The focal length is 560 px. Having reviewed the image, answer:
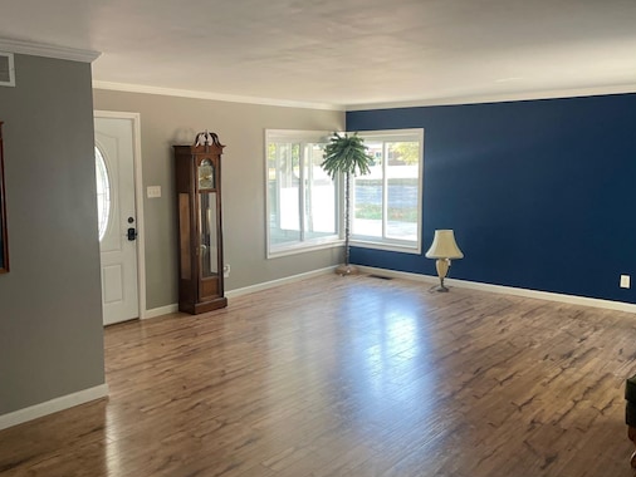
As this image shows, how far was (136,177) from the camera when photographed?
5743 mm

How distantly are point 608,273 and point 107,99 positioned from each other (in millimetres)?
5637

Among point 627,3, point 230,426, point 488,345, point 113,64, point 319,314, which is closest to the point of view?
point 627,3

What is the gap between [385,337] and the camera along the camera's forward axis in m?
5.45

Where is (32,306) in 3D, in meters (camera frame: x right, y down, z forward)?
(-1.88, 0.45, 3.63)

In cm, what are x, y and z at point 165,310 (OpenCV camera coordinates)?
(-168, 79, 613)

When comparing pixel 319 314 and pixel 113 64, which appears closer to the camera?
pixel 113 64

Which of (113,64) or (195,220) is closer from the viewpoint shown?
(113,64)

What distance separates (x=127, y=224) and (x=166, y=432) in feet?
9.13

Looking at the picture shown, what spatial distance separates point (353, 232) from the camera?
865 cm

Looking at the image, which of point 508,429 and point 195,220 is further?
point 195,220

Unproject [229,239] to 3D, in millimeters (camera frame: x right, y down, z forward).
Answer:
(-1077, 7, 6778)

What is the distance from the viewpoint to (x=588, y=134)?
6328 mm

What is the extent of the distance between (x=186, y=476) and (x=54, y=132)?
2330 millimetres

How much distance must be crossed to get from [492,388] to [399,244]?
13.1 feet

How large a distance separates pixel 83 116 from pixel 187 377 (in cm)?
212

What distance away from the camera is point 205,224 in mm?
6269

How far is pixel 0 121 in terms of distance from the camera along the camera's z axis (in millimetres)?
3379

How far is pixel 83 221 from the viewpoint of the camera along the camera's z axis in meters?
3.87

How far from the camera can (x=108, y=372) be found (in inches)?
177

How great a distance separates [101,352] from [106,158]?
226 cm

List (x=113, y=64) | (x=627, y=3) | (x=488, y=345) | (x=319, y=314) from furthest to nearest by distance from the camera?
(x=319, y=314) > (x=488, y=345) > (x=113, y=64) > (x=627, y=3)

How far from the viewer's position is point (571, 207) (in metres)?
6.53
